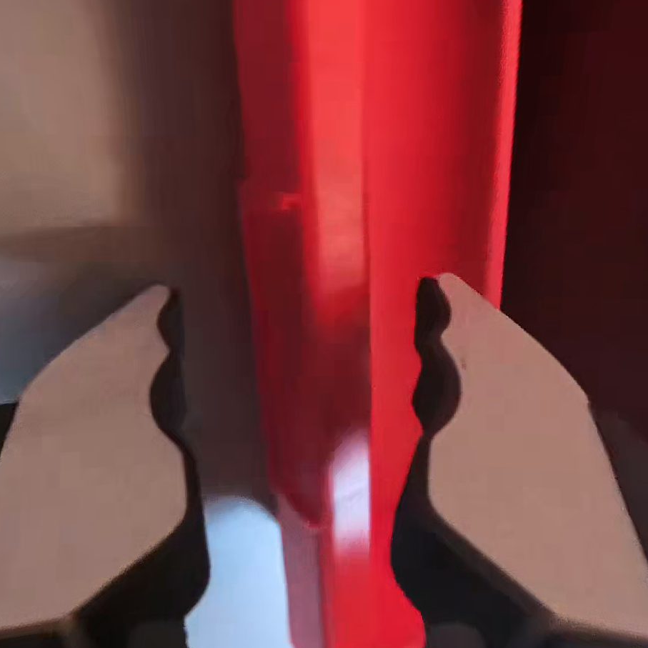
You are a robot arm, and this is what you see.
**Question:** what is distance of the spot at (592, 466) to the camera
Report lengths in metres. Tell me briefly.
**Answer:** The estimated depth of the spot at (592, 466) from the camera is 0.081 m.

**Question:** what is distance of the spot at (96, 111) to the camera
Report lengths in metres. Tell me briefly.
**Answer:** The estimated depth of the spot at (96, 111) from the camera is 0.128 m.

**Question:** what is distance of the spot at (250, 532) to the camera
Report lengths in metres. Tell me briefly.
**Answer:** The estimated depth of the spot at (250, 532) from the camera is 0.192 m.

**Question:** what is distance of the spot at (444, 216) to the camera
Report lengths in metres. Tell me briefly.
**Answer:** The estimated depth of the spot at (444, 216) from the camera is 0.185 m.

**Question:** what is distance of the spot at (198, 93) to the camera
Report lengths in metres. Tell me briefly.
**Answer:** The estimated depth of the spot at (198, 93) from the camera is 0.139 m.

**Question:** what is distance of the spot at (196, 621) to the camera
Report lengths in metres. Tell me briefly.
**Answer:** The estimated depth of the spot at (196, 621) from the camera is 0.192 m.

